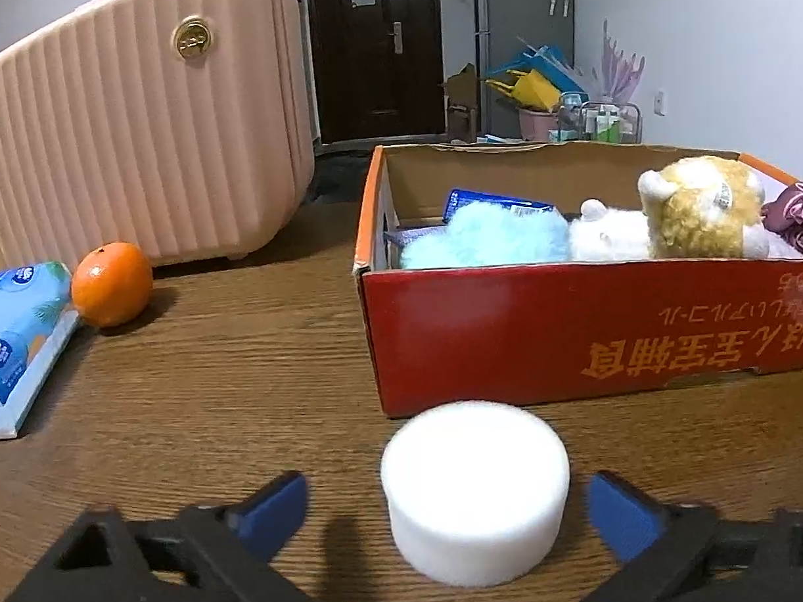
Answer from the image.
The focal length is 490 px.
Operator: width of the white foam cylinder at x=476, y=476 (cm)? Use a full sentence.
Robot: To grasp the white foam cylinder at x=476, y=476, the gripper must open about 5.5 cm.
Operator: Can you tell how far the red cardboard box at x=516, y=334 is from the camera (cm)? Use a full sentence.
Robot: Relative to the camera, the red cardboard box at x=516, y=334 sits at a depth of 18.9 cm.
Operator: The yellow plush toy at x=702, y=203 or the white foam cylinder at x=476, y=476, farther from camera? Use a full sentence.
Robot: Given the yellow plush toy at x=702, y=203 and the white foam cylinder at x=476, y=476, the farther one from the lens is the yellow plush toy.
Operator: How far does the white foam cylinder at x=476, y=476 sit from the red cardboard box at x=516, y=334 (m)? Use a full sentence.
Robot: The red cardboard box at x=516, y=334 and the white foam cylinder at x=476, y=476 are 0.065 m apart.
